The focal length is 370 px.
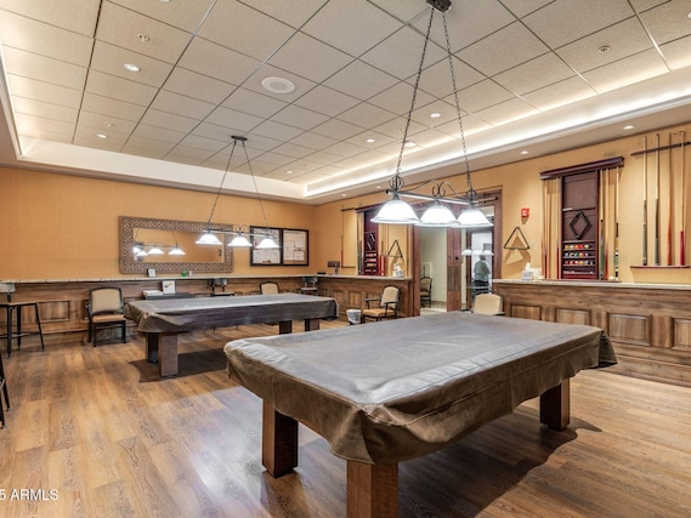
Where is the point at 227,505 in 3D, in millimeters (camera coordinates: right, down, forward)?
(-622, 1309, 2012)

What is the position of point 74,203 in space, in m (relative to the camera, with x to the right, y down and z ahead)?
(-4.61, -0.95, 6.58)

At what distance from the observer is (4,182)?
19.9 ft

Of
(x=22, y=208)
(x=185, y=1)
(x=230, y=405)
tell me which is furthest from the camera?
(x=22, y=208)

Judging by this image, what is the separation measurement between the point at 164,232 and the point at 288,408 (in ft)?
21.8

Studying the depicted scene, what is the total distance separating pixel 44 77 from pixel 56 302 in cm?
387

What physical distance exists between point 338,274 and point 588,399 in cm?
594

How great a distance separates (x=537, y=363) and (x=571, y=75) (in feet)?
10.2

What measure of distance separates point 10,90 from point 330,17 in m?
3.66

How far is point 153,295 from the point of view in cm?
634

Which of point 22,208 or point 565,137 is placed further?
point 22,208

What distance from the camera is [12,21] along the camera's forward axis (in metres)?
2.94

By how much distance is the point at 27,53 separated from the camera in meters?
3.41

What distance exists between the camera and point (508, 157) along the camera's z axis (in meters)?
5.21

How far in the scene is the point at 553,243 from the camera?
5016 mm

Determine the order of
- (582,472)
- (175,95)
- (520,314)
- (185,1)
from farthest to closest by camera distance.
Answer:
(520,314) → (175,95) → (185,1) → (582,472)

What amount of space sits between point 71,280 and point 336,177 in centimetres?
509

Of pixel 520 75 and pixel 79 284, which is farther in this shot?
pixel 79 284

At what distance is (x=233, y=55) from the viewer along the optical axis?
11.1 feet

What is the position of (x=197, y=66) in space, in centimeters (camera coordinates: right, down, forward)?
(-139, -182, 359)

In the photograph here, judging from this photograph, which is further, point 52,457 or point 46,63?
point 46,63

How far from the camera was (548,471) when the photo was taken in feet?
7.38

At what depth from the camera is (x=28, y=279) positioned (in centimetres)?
613
